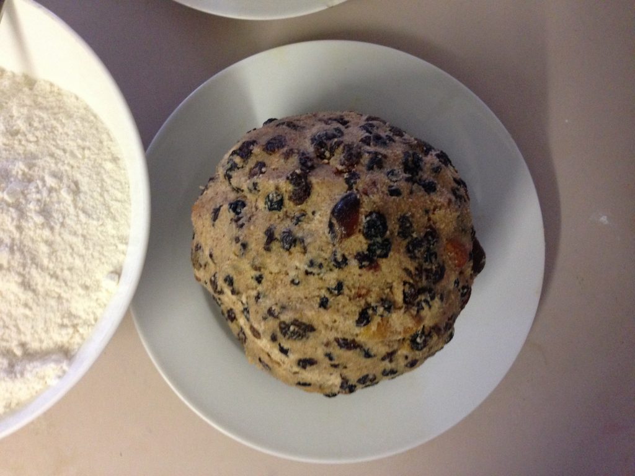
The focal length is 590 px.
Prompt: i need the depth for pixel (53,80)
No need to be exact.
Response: about 28 cm

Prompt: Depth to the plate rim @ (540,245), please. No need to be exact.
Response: about 30 cm

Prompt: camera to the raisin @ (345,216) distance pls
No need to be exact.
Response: about 24 cm

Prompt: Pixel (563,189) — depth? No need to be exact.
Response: about 33 cm

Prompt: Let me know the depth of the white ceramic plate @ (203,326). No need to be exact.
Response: about 30 cm

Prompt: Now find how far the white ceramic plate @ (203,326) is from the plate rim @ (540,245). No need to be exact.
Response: about 18 cm

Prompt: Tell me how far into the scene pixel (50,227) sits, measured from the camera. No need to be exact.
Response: about 26 cm

